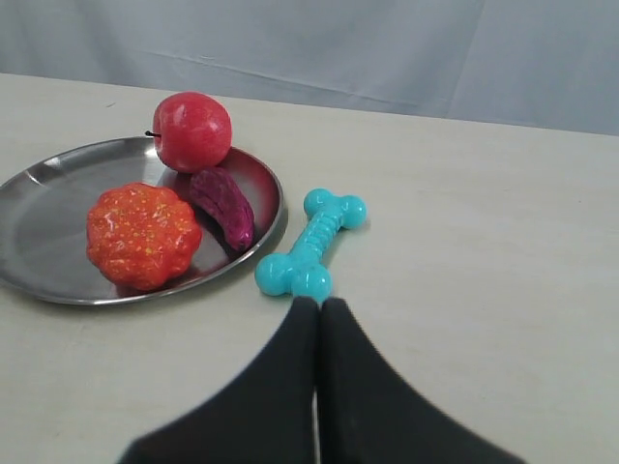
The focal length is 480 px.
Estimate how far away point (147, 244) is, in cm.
33.4
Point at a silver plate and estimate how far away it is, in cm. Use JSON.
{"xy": [47, 208], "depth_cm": 43.9}
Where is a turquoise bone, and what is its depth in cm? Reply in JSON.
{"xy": [311, 241], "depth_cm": 38.3}
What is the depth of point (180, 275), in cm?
37.5
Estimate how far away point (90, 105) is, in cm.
63.6
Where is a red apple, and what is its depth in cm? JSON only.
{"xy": [191, 130], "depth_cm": 46.1}
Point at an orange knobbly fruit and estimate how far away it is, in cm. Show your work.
Position in the image: (142, 235)
Opposite edges: (99, 199), (183, 272)
Size in the image = sqrt((183 - 99)^2 + (272 - 199)^2) = 111 px
Physical size: about 8.0 cm
Depth = focal length * physical size / size in the image = 480 * 8.0 / 111 = 34.6 cm
